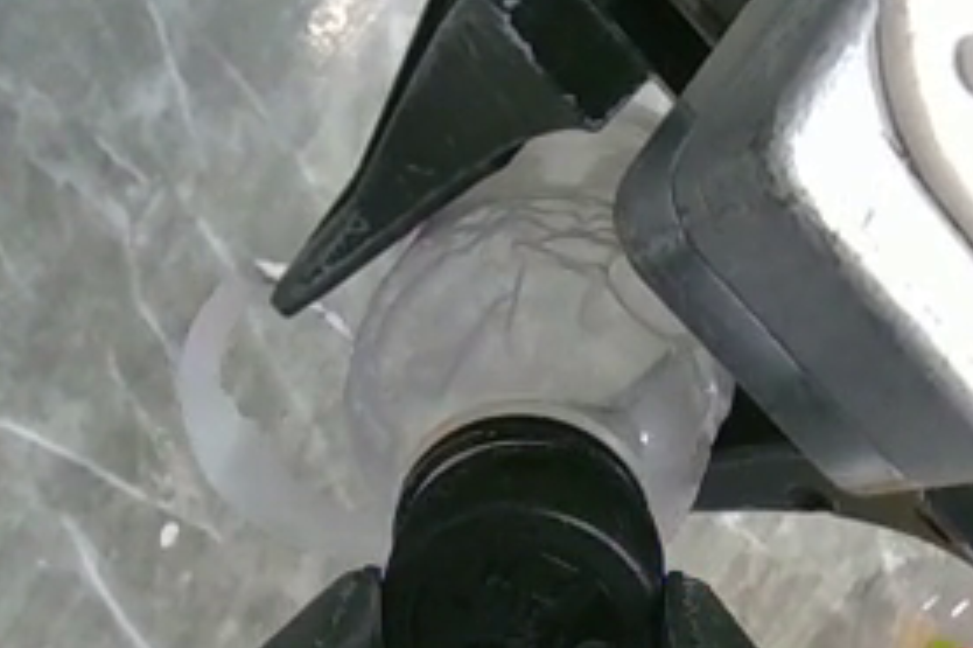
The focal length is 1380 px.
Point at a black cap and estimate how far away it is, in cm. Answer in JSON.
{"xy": [530, 565], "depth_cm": 14.2}
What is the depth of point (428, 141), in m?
0.201
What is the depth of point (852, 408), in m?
0.125
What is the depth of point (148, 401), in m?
0.419
